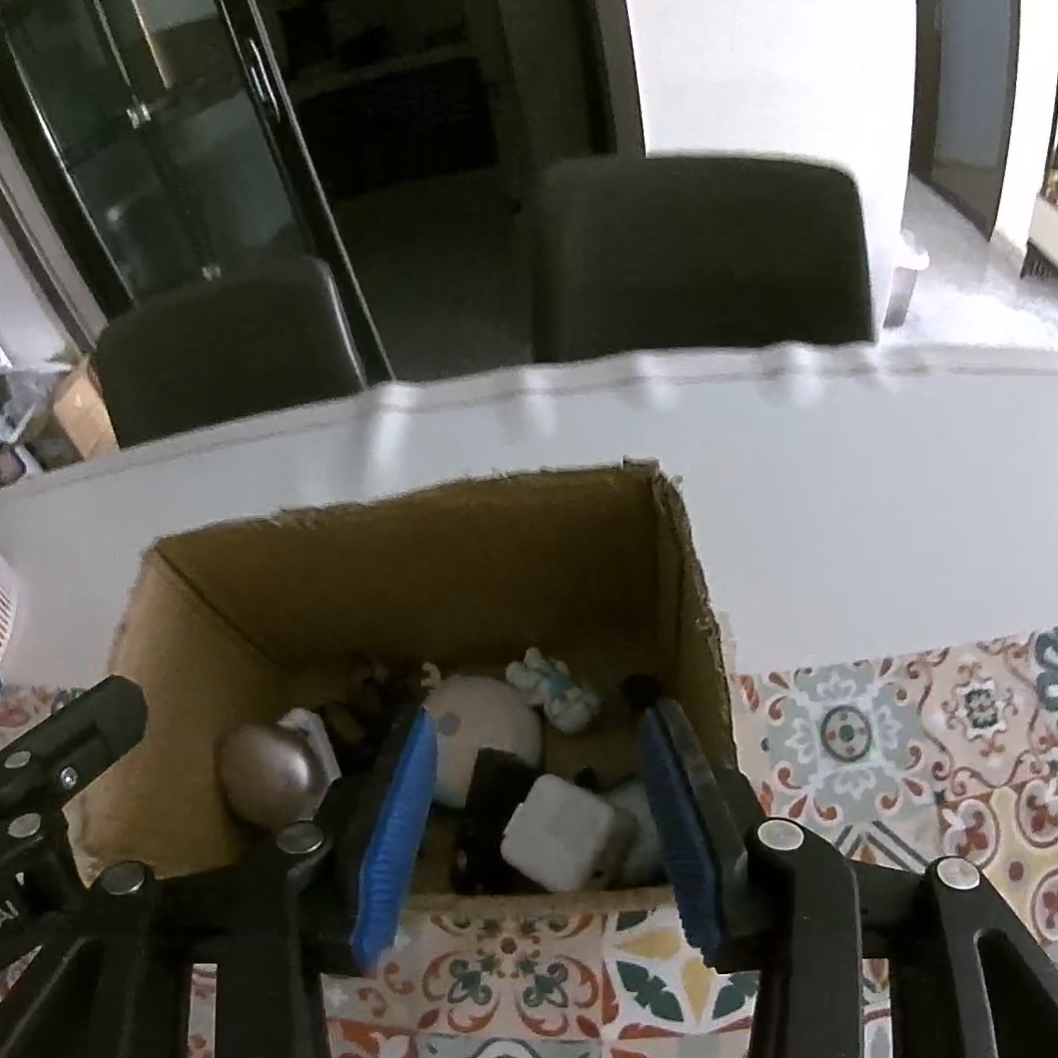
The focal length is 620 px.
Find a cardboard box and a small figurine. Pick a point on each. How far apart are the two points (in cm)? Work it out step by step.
Cardboard box: pixel (246, 621), depth ≈ 30.2 cm
Small figurine: pixel (534, 675), depth ≈ 31.0 cm
Offset in the image plane ≈ 15.6 cm
Depth offset = 31.0 - 30.2 = 0.8 cm
Distance = sqrt(offset in the image plane^2 + depth offset^2) = sqrt(15.6^2 + 0.8^2) = 15.6 cm
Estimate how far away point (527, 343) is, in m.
1.716
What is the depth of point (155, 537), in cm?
48.7
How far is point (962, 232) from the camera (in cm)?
199.5
